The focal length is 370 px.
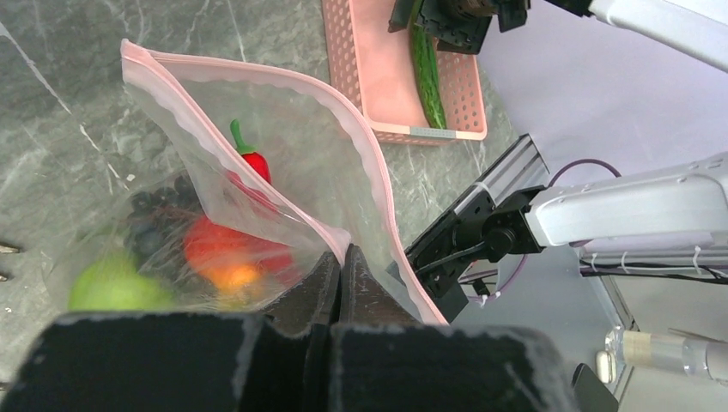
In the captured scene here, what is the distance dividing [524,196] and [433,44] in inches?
11.63

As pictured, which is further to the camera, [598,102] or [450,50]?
[598,102]

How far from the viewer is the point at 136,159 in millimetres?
364

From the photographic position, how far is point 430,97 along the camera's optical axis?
1.871 feet

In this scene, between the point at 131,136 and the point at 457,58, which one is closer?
the point at 131,136

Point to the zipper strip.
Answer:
[258, 64]

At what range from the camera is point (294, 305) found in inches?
3.34

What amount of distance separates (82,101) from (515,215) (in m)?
0.475

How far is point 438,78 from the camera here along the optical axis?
591 mm

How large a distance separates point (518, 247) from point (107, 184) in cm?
45.3

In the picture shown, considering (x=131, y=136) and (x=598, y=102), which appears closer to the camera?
(x=131, y=136)

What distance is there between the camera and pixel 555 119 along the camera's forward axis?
2.200 ft

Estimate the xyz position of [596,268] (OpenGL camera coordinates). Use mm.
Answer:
(467, -120, -736)

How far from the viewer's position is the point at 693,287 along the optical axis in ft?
2.411

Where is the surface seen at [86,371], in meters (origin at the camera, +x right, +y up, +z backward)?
(-0.023, -0.014, -0.031)

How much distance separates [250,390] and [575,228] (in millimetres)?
445

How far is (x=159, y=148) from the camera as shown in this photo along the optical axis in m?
0.377

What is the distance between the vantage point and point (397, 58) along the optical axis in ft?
1.854
